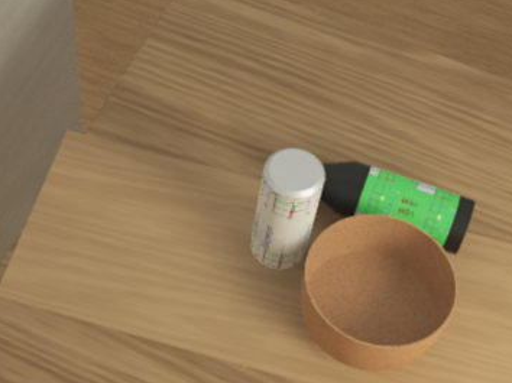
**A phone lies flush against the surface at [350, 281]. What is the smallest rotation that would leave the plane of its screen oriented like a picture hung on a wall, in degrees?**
90

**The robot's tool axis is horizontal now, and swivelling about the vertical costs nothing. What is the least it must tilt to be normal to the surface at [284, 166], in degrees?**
90

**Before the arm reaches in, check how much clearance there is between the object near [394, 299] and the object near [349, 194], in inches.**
0.4

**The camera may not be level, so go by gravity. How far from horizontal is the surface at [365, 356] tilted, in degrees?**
87

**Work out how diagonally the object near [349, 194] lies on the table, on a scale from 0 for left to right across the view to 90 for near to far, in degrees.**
19

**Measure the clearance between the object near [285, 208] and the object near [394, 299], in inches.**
0.4

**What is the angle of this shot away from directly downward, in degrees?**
34

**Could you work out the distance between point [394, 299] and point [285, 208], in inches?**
6.3

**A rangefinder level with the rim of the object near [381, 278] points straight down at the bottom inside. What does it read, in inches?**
2.3

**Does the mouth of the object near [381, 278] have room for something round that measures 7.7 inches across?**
no

